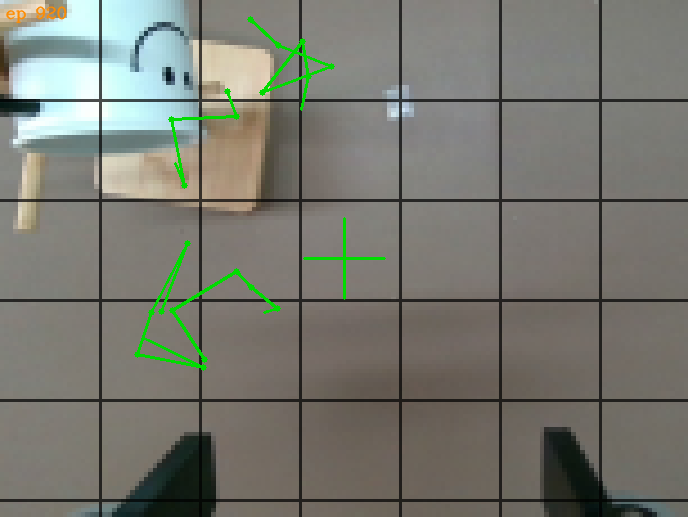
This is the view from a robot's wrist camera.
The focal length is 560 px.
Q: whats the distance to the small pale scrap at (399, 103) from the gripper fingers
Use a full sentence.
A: Measured at the fingertips, my distance to the small pale scrap at (399, 103) is 16.8 inches.
